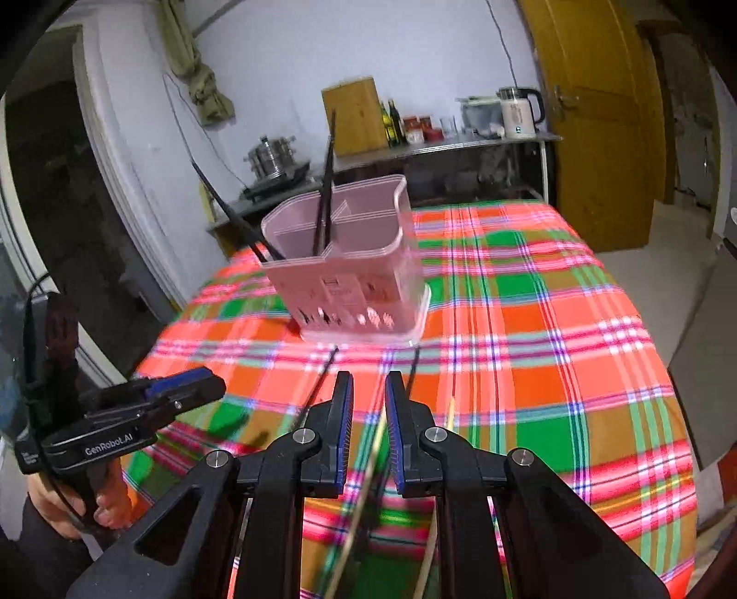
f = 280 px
Along the optical axis, point [552, 167] lies beyond point [167, 481] by 0.865 meters.
The scene depth at point [328, 492] is 0.065 meters.
Of point [197, 361] and point [414, 99], the camera is farther from point [414, 99].
The camera sees point [189, 278] at a depth of 1.258 meters.
Along the camera's viewing axis, point [501, 464] is 0.066 meters out.
The estimated distance from point [552, 167] to point [167, 481] is 1.705 meters.
